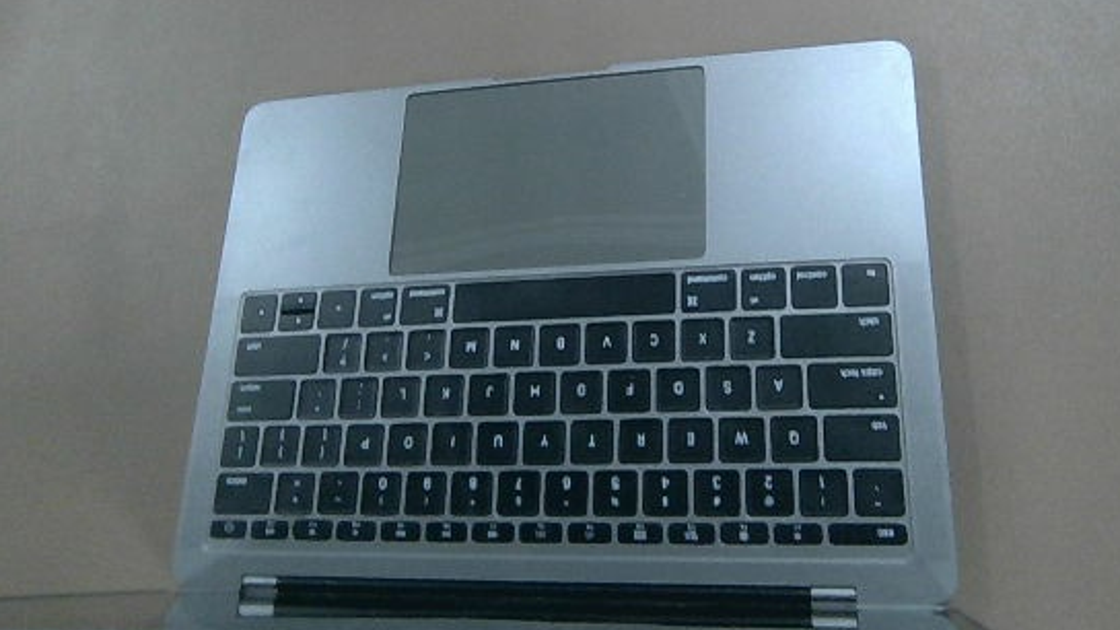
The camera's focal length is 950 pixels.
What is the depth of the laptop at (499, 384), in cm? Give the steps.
Real size ≈ 30.5 cm
Opposite edges: (199, 411), (935, 345)
Apparent size = √((935 - 199)² + (411 - 345)²) = 739 px
Distance = focal length × real size / apparent size = 950 × 30.5 / 739 = 39.2 cm
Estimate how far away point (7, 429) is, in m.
0.432
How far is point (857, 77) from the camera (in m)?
0.391
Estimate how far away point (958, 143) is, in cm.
37.8
